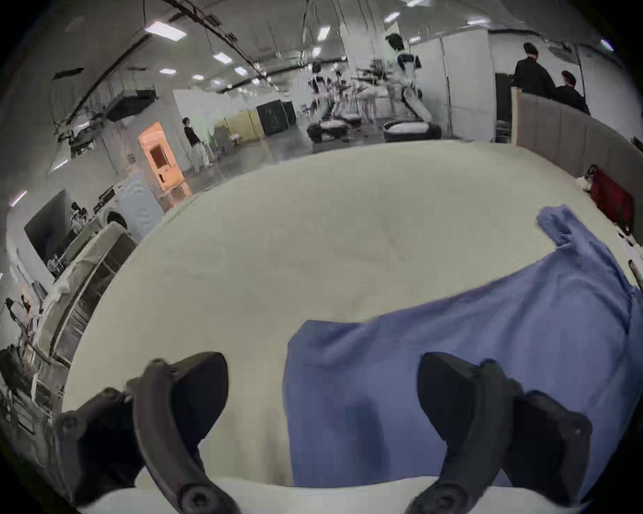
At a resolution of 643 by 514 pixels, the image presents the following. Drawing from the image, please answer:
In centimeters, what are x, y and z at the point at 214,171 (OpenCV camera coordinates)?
(-262.3, -211.3, 416.2)

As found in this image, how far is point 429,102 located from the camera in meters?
2.476

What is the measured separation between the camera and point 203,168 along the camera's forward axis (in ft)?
16.673

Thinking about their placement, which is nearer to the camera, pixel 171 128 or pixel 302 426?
pixel 302 426

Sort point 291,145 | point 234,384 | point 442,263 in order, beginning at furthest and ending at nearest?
point 291,145 → point 442,263 → point 234,384

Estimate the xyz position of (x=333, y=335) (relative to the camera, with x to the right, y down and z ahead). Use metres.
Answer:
(0.012, 0.076, 0.183)

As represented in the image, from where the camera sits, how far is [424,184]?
397 millimetres

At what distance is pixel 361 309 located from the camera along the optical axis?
20.5cm

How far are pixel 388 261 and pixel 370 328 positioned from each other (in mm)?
102

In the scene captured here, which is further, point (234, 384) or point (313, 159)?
point (313, 159)

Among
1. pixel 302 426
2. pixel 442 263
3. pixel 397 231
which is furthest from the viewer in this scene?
pixel 397 231

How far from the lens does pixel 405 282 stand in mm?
217

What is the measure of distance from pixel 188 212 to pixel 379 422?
2.670 feet

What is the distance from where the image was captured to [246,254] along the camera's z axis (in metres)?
0.331

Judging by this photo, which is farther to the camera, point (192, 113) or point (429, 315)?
point (192, 113)

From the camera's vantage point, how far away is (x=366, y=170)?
519mm

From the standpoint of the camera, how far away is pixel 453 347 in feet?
0.393

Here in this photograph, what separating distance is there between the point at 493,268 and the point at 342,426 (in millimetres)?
251

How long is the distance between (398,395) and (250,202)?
1.772ft

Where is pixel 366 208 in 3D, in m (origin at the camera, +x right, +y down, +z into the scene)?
(0.083, -0.092, 0.359)

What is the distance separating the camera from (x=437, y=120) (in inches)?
99.44

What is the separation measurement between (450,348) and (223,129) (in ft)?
22.363

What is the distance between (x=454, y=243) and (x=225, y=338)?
13.06 inches
